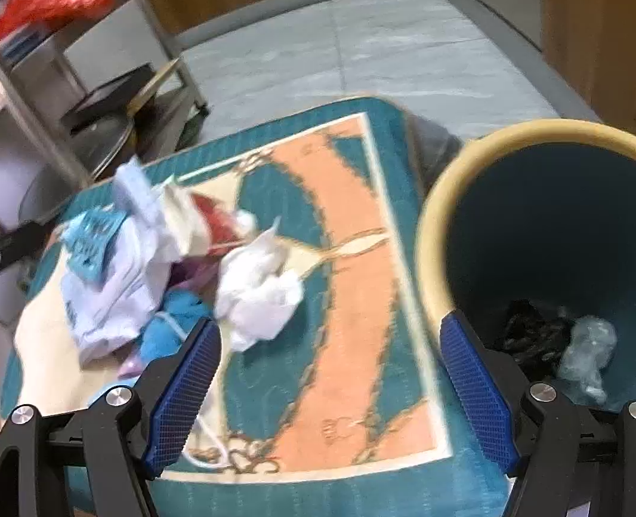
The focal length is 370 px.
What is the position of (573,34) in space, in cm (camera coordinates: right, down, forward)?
(42.5, -36.3, 41.4)

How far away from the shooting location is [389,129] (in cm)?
35.7

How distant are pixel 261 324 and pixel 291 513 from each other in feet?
0.418

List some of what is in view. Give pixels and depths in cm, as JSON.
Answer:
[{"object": "crumpled white tissue", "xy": [260, 292], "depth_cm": 24.4}, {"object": "yellow-rimmed teal bin", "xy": [451, 203], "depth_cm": 24.5}]

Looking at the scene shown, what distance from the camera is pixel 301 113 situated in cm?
41.0

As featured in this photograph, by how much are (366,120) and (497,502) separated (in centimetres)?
35.9

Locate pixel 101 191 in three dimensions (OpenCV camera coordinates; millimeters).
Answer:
(-318, -91, 466)

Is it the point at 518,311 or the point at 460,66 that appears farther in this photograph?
the point at 460,66

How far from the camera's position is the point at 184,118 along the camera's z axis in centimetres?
85.0

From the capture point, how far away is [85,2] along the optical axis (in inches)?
17.31

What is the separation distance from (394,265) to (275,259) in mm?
93

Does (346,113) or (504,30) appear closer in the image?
(346,113)

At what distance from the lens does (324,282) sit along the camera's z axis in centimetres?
27.6

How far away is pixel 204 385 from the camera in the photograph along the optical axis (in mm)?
100

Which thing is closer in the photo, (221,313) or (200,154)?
(221,313)

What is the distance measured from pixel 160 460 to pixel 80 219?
14.42 inches

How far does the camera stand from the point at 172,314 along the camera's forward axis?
0.255 metres

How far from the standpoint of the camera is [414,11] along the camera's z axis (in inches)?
41.70
